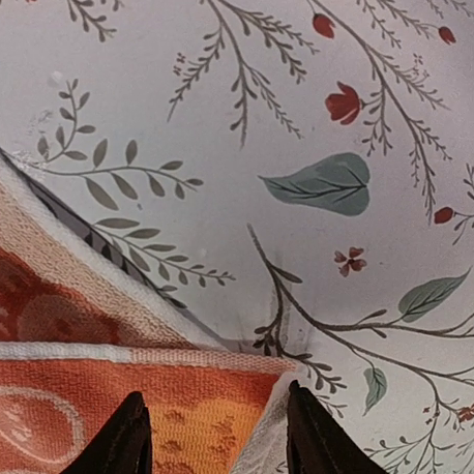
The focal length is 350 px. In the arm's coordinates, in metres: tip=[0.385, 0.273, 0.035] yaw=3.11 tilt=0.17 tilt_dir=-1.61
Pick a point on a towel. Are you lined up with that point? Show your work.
Towel: pixel (61, 351)
Spot straight below the gripper: (217, 365)
Error right in the image ≈ -0.050 m
Error up in the image ≈ 0.009 m
Image right, in the arm's axes = (cos(yaw), sin(yaw)) = (cos(3.11), sin(3.11)) = (-1.000, 0.032)
Image up, in the arm's axes = (-sin(yaw), cos(yaw)) = (-0.032, -1.000)
Move = error right × image right + error up × image up = -0.050 × (-1.000, 0.032) + 0.009 × (-0.032, -1.000) = (0.050, -0.011) m
Goal = tip + move = (0.385, 0.273) + (0.050, -0.011) = (0.435, 0.262) m
Distance to move = √(0.050² + (-0.011)²) = 0.051 m
Lined up (within 0.02 m)? 0.051 ≥ 0.02, so no
